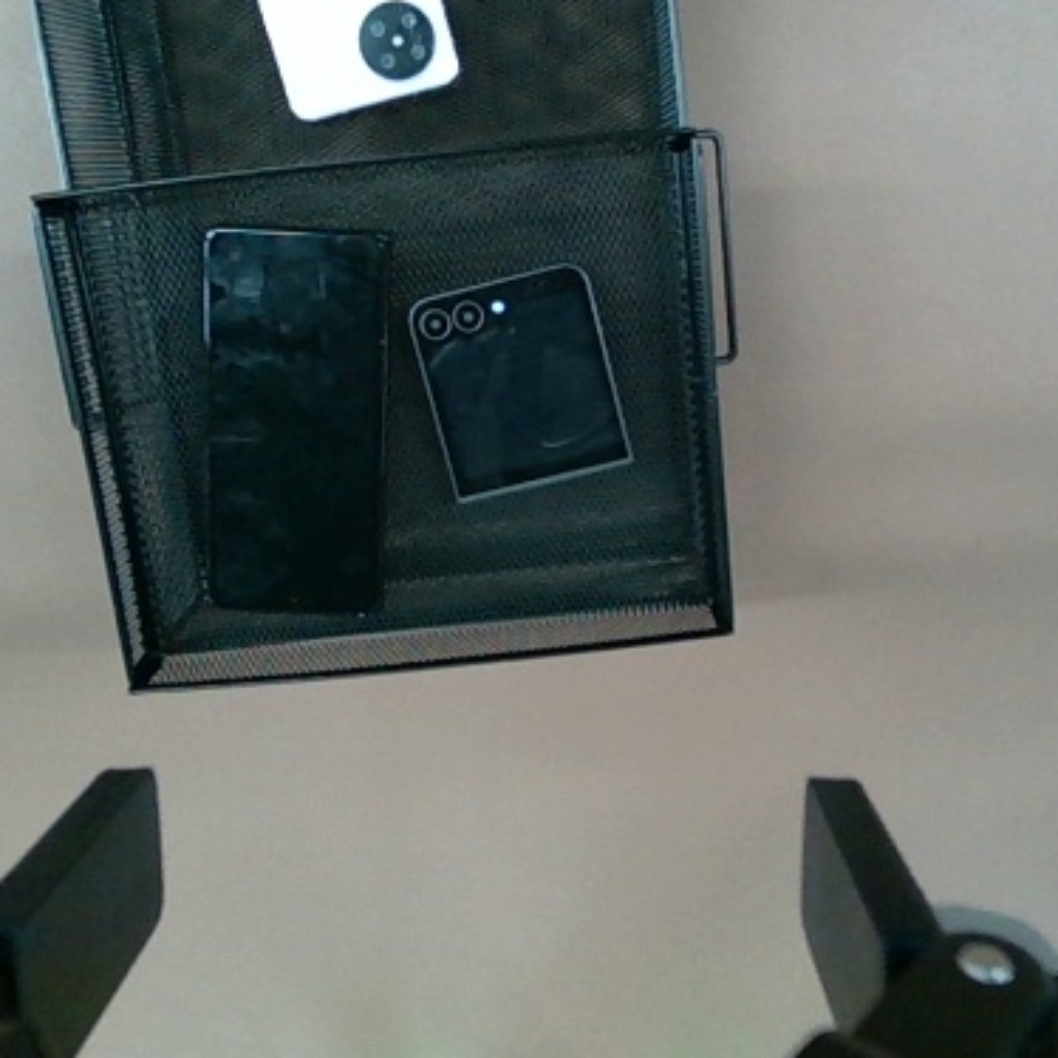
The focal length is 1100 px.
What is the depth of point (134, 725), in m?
0.610
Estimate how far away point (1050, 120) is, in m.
0.550
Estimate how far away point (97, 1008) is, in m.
0.131
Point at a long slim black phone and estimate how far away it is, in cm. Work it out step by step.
Position in the image: (295, 301)
Opposite edges: (295, 233), (295, 609)
Size in pixels = 609 - 233 = 376 px
Physical size ~ 15.3 cm
Distance = focal length * physical size / size in pixels = 1100 * 15.3 / 376 = 44.8 cm
